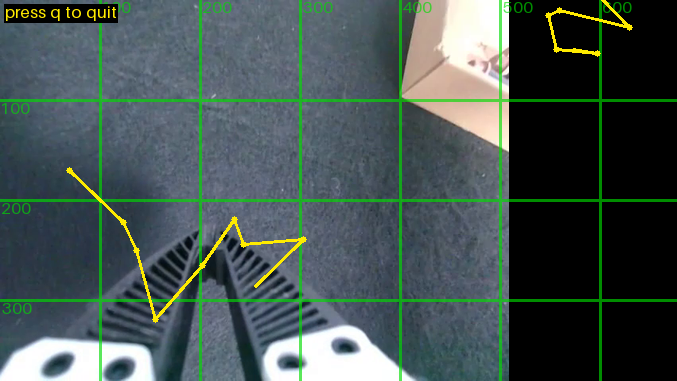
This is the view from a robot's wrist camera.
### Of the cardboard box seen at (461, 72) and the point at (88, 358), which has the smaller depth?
the point at (88, 358)

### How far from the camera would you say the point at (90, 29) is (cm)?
17.5 cm

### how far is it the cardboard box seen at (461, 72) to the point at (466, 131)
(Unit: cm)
5.0 cm

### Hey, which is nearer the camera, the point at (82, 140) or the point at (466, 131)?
the point at (82, 140)

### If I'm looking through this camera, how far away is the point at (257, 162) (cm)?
17.7 cm

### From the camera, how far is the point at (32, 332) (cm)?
13.2 cm

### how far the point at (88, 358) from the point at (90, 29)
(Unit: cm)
15.9 cm

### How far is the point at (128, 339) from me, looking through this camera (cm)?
7.7 cm

